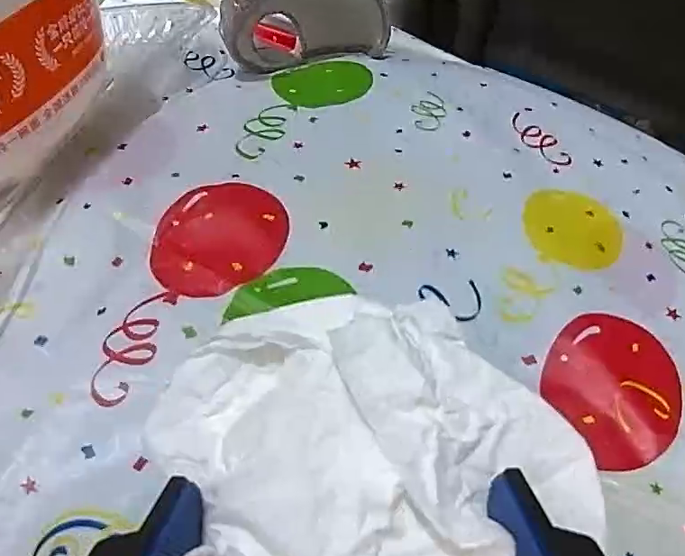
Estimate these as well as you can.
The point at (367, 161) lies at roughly one hundred ninety-eight millimetres from the camera.
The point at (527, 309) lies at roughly one hundred fifty-four millimetres from the camera.
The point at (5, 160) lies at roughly one hundred sixty-two millimetres from the camera.
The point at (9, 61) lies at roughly one hundred forty-two millimetres from the camera.
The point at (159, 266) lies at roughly one hundred fifty-nine millimetres from the camera.
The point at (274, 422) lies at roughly one hundred twenty-four millimetres from the camera.
